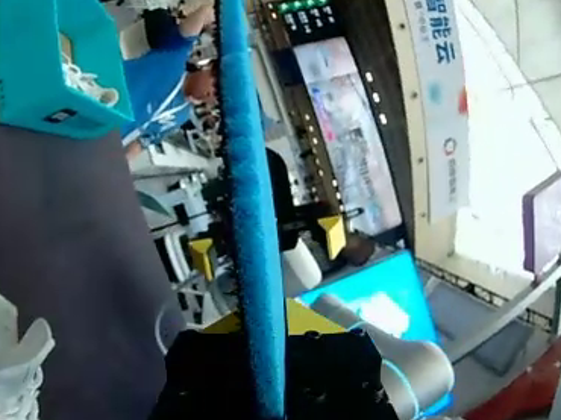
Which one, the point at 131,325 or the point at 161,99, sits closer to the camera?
the point at 131,325

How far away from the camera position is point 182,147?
406.1 cm

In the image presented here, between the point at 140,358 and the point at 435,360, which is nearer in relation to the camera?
the point at 435,360

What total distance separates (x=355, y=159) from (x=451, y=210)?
238.2 centimetres

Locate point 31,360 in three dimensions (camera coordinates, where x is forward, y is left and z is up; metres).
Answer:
(0.144, 0.159, -0.103)

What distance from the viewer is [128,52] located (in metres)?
2.200

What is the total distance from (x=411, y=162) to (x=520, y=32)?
3.487 meters

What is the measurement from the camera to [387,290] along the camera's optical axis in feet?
5.256

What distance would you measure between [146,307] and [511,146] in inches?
252.96

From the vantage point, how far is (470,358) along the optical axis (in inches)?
94.87

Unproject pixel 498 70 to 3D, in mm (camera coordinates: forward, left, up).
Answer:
(4718, -4250, 2562)

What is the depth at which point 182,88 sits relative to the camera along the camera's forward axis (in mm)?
1422

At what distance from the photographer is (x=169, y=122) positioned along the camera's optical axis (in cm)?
149.6

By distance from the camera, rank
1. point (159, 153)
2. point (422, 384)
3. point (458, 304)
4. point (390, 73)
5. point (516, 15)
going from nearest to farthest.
point (422, 384) → point (159, 153) → point (458, 304) → point (516, 15) → point (390, 73)

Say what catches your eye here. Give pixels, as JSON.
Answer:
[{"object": "insole", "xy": [246, 231]}]

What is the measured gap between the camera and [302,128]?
707.1 centimetres

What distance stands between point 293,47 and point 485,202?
5.484 m

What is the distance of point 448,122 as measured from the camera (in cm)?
564.2
